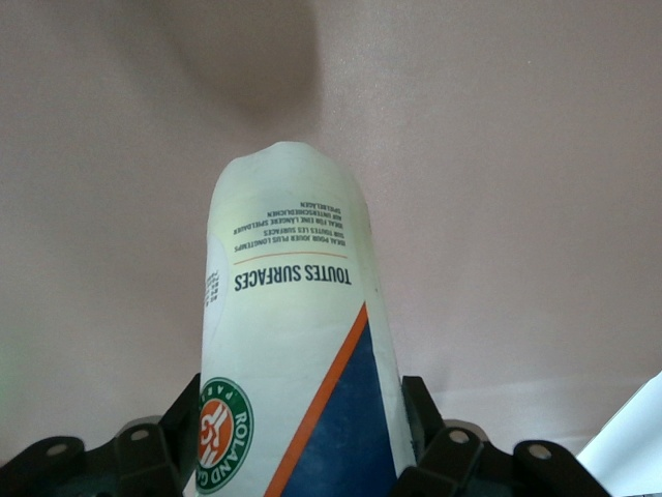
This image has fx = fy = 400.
From this vantage point, how far off is the spot at (465, 96)?
about 24.3 cm
How far off is the spot at (196, 366) from whoever took this picture?
about 43.0 cm
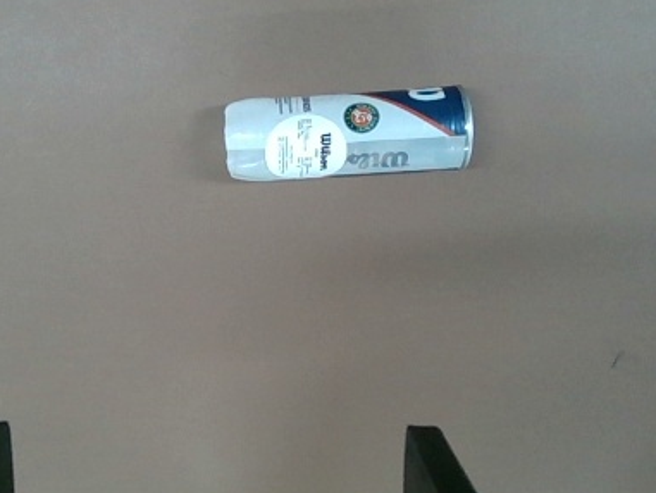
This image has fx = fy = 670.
From this vantage point, how far off is the spot at (119, 171)?
about 63.2 cm
How far off is the spot at (45, 280) from whoever took this picture?
about 65.0 cm
